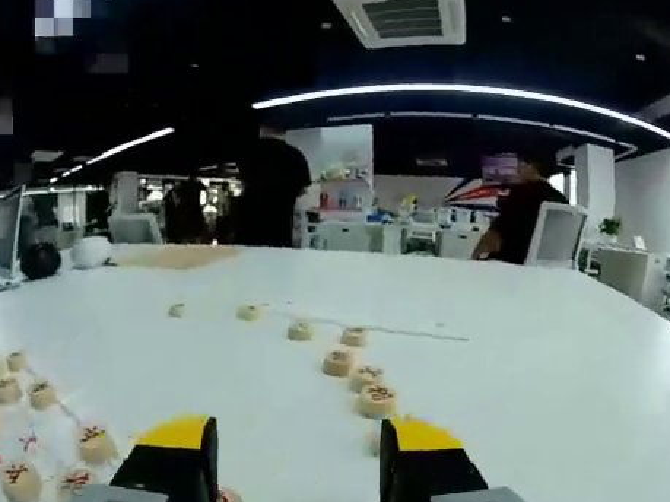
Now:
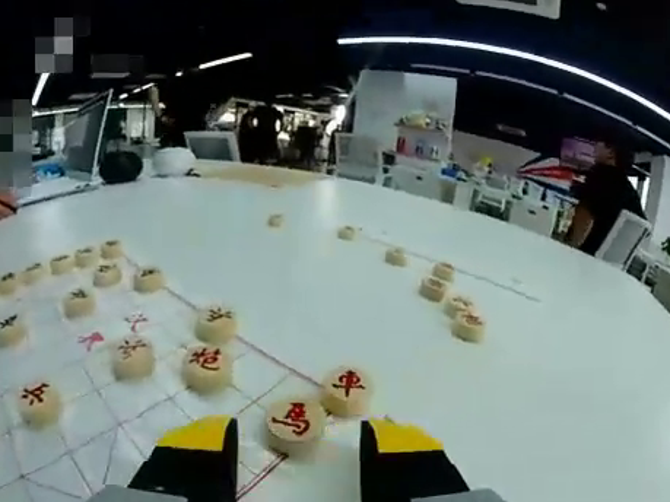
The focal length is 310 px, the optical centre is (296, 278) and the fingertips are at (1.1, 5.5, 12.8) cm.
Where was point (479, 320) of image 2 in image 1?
[389, 392]
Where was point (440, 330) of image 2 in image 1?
[343, 412]
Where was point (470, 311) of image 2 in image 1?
[379, 382]
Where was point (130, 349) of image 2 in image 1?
[15, 474]
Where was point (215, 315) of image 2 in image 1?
[90, 435]
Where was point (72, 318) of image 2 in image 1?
out of view
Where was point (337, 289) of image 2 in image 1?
[229, 383]
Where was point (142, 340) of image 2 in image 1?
[24, 465]
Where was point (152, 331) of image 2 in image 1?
[41, 452]
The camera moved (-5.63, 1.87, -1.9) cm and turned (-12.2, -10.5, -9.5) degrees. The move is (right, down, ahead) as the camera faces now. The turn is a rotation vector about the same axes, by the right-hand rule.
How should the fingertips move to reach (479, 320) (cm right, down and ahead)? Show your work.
In image 1: (389, 392)
Lens distortion: too large to triangulate
Estimated depth ≈ 21.6 cm
Right of the camera ≈ 14.7 cm
Down from the camera ≈ 3.4 cm
Offset = (right, down, depth) - fingertips = (14.7, 3.4, 21.6) - (1.1, 5.5, 12.8) = (13.6, -2.1, 8.8) cm
Between the fingers? no
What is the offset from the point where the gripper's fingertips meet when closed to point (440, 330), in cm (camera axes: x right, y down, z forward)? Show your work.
In image 1: (343, 412)
Lens distortion: too large to triangulate
Estimated depth ≈ 22.2 cm
Right of the camera ≈ 11.2 cm
Down from the camera ≈ 4.1 cm
Offset = (right, down, depth) - fingertips = (11.2, 4.1, 22.2) - (1.1, 5.5, 12.8) = (10.1, -1.4, 9.4) cm
Between the fingers? no
